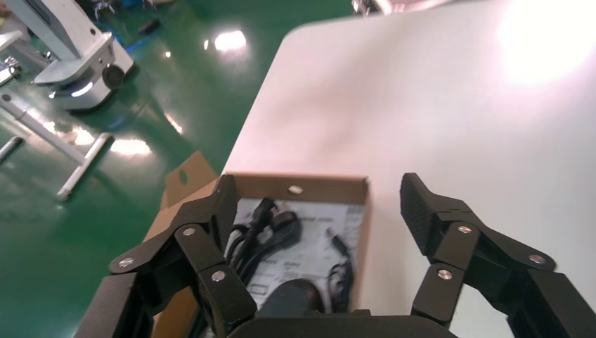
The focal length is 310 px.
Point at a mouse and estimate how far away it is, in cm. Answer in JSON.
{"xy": [295, 298], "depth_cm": 28.4}
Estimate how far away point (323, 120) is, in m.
0.442
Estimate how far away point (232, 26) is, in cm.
234.7
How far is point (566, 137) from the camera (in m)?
0.349
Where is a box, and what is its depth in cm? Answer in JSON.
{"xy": [303, 187], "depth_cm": 34.9}
